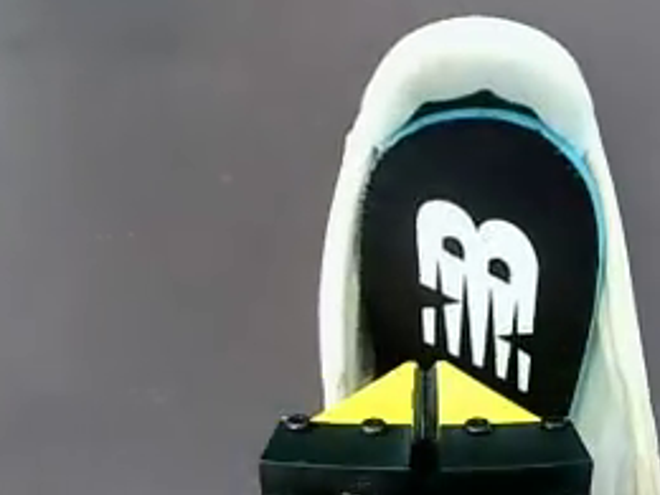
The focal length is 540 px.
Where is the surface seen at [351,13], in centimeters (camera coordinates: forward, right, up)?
(21.5, 0.7, 10.0)

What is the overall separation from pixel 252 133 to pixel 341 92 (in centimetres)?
4.1

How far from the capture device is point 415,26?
21.0 cm

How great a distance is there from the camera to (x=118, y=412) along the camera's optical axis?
9.10 inches

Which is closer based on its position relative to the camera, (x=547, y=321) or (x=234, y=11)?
(x=547, y=321)

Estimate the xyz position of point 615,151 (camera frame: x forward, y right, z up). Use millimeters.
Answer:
(194, 116, 38)

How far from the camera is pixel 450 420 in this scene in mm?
91

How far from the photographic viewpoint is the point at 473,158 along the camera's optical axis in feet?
0.35

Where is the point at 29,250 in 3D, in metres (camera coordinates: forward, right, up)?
(0.242, -0.154, -0.007)

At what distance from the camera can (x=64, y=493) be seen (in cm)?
23.8

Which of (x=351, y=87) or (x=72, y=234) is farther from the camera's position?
(x=72, y=234)

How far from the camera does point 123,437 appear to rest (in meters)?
0.23

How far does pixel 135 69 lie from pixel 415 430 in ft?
0.70

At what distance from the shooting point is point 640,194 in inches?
7.55

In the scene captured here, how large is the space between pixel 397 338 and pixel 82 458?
195mm

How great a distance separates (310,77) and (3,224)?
180 mm

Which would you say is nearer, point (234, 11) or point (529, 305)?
point (529, 305)

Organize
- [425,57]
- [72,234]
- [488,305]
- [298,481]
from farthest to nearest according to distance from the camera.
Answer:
[72,234], [488,305], [425,57], [298,481]

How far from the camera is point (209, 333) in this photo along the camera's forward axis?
223 millimetres

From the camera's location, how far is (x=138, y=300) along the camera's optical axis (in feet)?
0.75

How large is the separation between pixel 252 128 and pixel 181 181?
0.129 ft

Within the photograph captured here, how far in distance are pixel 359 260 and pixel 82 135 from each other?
177 millimetres

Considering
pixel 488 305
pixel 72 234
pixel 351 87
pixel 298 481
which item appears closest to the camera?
pixel 298 481
